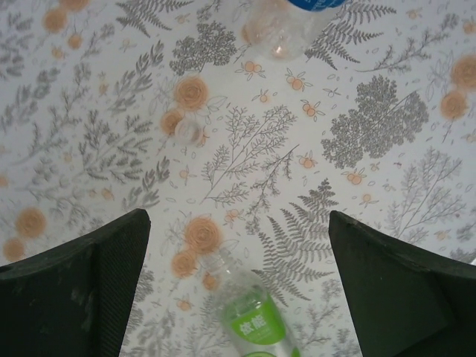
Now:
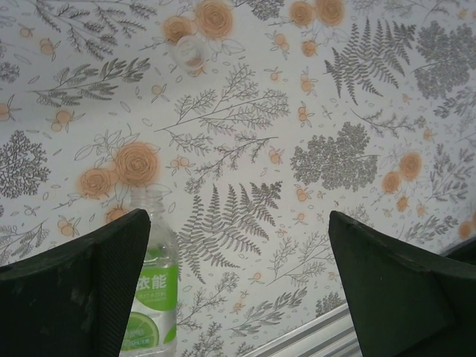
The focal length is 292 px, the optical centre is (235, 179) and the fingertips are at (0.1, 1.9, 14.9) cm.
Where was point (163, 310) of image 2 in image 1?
[276, 342]
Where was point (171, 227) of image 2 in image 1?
[255, 268]
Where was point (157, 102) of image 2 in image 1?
[189, 182]
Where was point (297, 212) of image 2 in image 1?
[359, 196]
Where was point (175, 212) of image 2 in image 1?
[250, 254]
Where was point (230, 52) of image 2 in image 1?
[217, 108]
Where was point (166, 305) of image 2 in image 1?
[276, 337]
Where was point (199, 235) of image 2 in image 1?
[281, 262]
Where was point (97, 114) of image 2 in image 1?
[157, 217]
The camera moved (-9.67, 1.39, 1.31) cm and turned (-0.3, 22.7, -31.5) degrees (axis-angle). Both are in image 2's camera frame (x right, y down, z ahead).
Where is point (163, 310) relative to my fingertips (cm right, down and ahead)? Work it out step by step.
Match in image 1: (276, 342)
Lens distortion: small
Corrected for the turn = (276, 342) rotated by (0.3, -22.7, 31.5) degrees = (64, 318)
Disparity in x = 64 − 163 = -99 px
Pixels from centre = 64 − 235 = -171 px
Depth = (focal length × move right − pixels from centre × move ahead) ÷ disparity = (292 × (-9.67) − (-171) × 1.31) ÷ (-99) = (-2823.64 − (-224.01)) ÷ (-99) = -2599.63 ÷ (-99) = 26.3 cm
Right of the camera ≈ -6.5 cm
Down from the camera ≈ 12.0 cm
Offset = (right, down, depth) − fingertips = (-6.5, 12.0, 26.3) − (0.1, 1.9, 14.9) = (-6.6, 10.1, 11.4) cm
Between the fingers? no
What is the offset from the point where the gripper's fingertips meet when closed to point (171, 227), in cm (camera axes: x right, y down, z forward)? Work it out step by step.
Match in image 1: (255, 268)
Lens distortion: small
Corrected for the turn = (255, 268) rotated by (0.3, -22.7, 31.5) degrees = (87, 238)
Disparity in x = 87 − 171 = -84 px
Pixels from centre = 87 − 235 = -148 px
Depth = (focal length × move right − pixels from centre × move ahead) ÷ disparity = (292 × (-9.67) − (-148) × 1.31) ÷ (-84) = (-2823.64 − (-193.88)) ÷ (-84) = -2629.76 ÷ (-84) = 31.3 cm
Right of the camera = (x − centre x) × depth ÷ focal length = (171 − 235) × 31.3 ÷ 292 = -6.9 cm
Down from the camera = (y − centre y) × depth ÷ focal length = (227 − 179) × 31.3 ÷ 292 = 5.1 cm
Offset = (right, down, depth) − fingertips = (-6.9, 5.1, 31.3) − (0.1, 1.9, 14.9) = (-7.0, 3.2, 16.4) cm
Between the fingers? no
